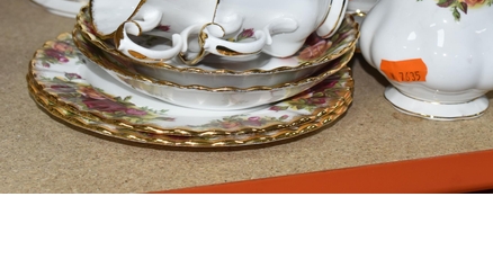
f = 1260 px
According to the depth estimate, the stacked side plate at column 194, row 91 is 24.0 inches from the camera.
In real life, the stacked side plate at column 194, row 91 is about 6.2 inches long.
